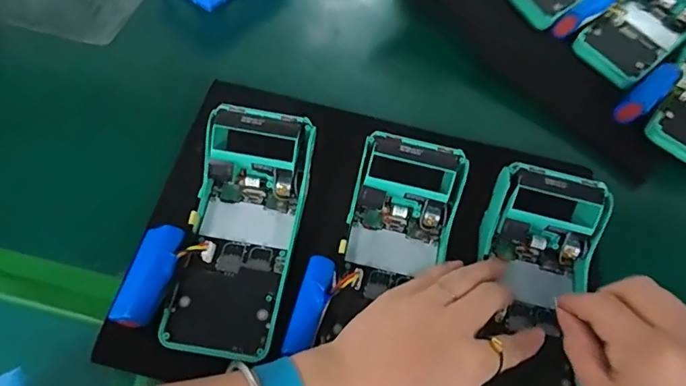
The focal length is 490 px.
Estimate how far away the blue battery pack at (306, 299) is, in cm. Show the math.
Endpoints: (324, 256), (293, 354)
Physical size ≈ 6.7 cm
Apparent size = √((324 − 293)² + (354 − 256)²) = 103 px
Distance from the camera = focal length × physical size ÷ apparent size = 490 × 6.7 ÷ 103 = 31.9 cm
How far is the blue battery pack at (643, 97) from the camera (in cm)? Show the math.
Endpoints: (617, 122), (678, 65)
Physical size ≈ 7.8 cm
Apparent size = √((678 − 617)² + (122 − 65)²) = 83 px
Distance from the camera = focal length × physical size ÷ apparent size = 490 × 7.8 ÷ 83 = 46.0 cm
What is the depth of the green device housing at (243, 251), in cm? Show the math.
Endpoints: (268, 111), (211, 356)
Physical size ≈ 17.2 cm
Apparent size = √((268 − 211)² + (356 − 111)²) = 252 px
Distance from the camera = focal length × physical size ÷ apparent size = 490 × 17.2 ÷ 252 = 33.4 cm
